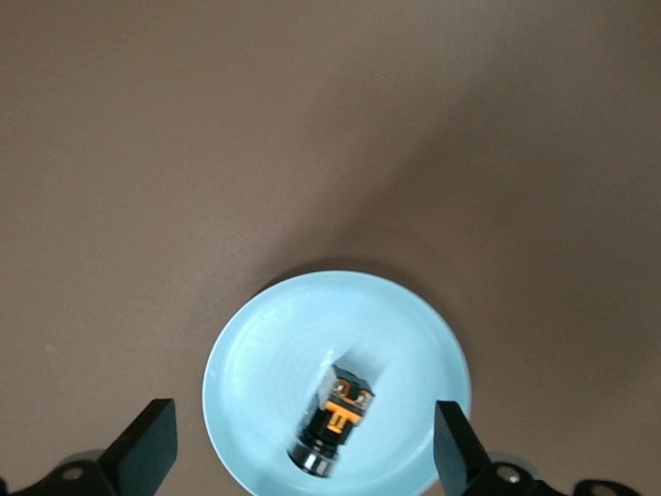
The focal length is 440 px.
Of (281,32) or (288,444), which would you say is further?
(288,444)

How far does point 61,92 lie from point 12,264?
0.409ft

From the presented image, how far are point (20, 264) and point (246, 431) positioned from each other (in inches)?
7.78

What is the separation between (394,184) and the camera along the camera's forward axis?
29.7 centimetres

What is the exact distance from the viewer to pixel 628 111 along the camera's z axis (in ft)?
0.95

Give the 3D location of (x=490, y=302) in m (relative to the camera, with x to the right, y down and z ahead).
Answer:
(0.113, 0.038, 0.306)

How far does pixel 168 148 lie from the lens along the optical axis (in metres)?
0.30

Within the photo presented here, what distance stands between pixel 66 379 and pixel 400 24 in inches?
13.38

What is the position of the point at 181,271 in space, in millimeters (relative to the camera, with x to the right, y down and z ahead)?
(-104, 17, 306)

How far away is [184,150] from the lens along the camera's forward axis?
0.971 ft

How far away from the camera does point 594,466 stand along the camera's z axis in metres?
0.32

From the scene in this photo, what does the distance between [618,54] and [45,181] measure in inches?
15.43

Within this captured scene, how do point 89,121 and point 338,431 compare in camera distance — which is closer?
point 338,431

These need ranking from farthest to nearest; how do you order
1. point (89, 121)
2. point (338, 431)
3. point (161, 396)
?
1. point (161, 396)
2. point (89, 121)
3. point (338, 431)

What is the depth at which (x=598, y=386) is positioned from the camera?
313 mm

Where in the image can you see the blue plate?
(274,356)

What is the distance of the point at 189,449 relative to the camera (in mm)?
322

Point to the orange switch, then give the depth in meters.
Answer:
[337, 419], 0.272 meters

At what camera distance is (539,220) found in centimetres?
29.9
